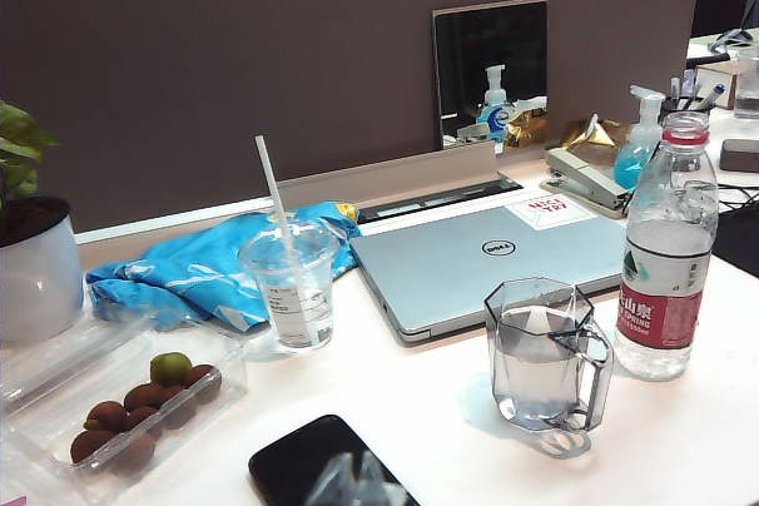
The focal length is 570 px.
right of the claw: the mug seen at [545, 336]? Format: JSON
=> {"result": true}
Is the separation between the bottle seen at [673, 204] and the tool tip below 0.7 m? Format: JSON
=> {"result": true}
